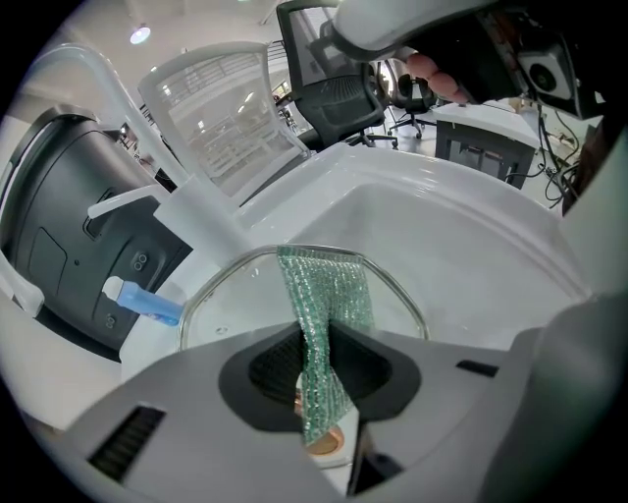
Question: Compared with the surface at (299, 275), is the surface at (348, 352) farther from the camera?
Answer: no

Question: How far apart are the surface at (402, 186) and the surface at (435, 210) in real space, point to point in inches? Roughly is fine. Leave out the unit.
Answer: 2

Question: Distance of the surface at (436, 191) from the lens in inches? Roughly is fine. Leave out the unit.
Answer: 5

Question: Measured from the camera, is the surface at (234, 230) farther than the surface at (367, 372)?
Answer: yes

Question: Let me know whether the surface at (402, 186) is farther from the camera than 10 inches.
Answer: no

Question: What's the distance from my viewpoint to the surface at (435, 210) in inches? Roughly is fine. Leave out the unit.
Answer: 5

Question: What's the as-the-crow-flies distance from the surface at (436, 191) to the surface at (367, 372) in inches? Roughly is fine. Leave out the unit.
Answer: 7

